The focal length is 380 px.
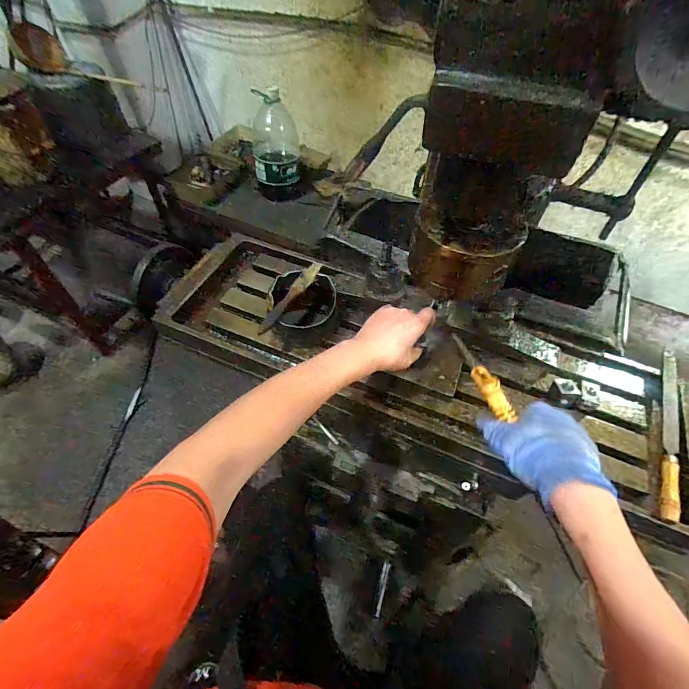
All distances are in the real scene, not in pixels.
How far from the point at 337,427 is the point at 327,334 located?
173 mm

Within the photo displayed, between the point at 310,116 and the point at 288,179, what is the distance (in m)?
0.338

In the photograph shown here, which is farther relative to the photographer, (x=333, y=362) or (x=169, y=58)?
(x=169, y=58)

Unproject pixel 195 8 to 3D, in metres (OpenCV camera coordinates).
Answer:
(-0.638, -1.440, 1.620)

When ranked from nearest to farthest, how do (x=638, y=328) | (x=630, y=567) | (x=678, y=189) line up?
(x=630, y=567), (x=678, y=189), (x=638, y=328)

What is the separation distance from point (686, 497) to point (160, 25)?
2.233m

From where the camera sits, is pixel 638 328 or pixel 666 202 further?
pixel 638 328

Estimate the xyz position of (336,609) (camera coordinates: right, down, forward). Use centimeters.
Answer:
(-1.2, 40.5, 57.9)

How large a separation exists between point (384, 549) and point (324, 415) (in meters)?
0.234

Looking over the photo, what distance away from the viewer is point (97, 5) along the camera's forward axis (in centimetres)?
141.2

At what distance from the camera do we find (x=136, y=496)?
0.251 meters

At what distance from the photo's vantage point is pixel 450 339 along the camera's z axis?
545 mm

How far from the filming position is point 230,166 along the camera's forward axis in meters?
1.565

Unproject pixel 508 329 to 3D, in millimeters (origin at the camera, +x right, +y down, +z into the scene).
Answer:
(234, -21, 539)

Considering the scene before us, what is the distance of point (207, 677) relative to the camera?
0.467 m

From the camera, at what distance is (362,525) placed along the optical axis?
62.1 cm

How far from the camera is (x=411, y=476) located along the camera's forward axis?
628 mm

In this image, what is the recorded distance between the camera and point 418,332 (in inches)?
18.76

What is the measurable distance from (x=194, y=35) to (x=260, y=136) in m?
0.752

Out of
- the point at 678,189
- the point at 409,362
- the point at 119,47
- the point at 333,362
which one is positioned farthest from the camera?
the point at 119,47

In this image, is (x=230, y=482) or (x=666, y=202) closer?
(x=230, y=482)

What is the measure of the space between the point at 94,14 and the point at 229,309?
160.3 cm

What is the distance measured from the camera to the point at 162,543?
245 mm
